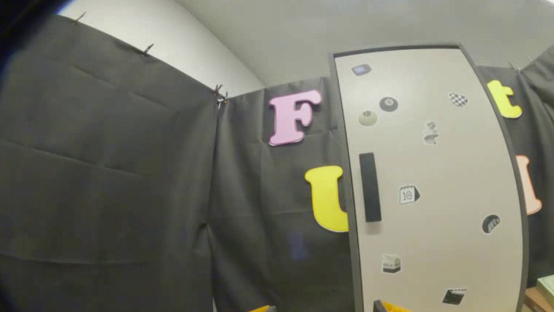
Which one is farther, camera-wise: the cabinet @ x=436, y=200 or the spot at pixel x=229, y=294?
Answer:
spot at pixel x=229, y=294
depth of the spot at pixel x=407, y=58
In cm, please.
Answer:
52.4
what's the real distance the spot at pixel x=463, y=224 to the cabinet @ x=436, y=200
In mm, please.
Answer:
81
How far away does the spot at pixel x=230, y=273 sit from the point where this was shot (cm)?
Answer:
101.6
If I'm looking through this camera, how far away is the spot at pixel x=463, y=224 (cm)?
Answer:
32.2
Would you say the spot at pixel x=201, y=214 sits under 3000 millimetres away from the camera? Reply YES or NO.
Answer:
YES
